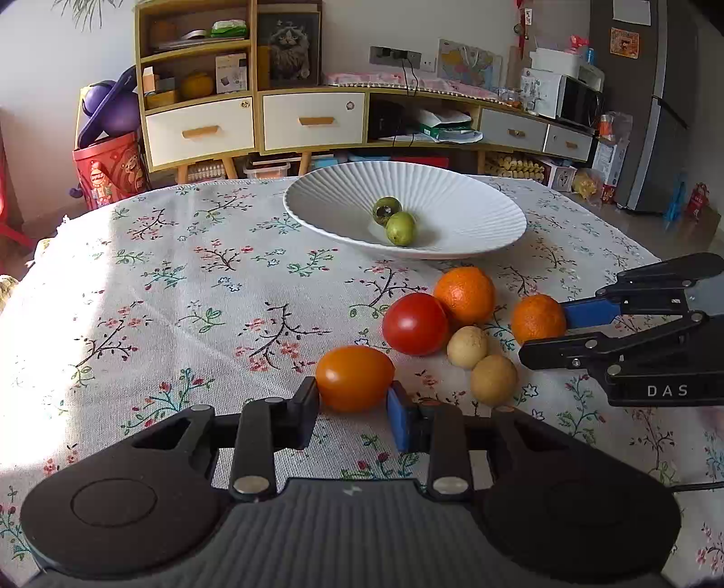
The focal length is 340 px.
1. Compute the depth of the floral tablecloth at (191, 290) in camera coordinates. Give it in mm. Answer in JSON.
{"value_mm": 221}
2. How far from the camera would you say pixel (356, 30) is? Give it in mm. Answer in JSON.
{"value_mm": 1036}
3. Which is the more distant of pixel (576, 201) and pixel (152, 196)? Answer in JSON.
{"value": "pixel (576, 201)"}
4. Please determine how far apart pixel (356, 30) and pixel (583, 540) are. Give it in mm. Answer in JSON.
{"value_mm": 1557}
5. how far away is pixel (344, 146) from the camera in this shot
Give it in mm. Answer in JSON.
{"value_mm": 1118}
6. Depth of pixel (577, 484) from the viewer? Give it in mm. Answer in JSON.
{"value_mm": 51}
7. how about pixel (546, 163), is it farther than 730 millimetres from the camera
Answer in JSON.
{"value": true}
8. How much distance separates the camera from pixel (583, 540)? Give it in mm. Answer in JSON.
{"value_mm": 37}
